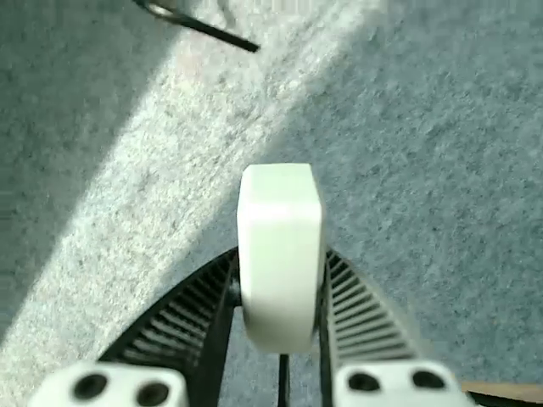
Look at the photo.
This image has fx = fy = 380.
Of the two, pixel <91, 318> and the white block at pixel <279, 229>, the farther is pixel <91, 318>.
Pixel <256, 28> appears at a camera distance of 22.1 cm.
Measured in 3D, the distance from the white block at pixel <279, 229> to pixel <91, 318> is 24.7 cm.
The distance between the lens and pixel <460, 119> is 21.9 cm.
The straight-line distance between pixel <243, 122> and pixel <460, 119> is 12.6 cm.
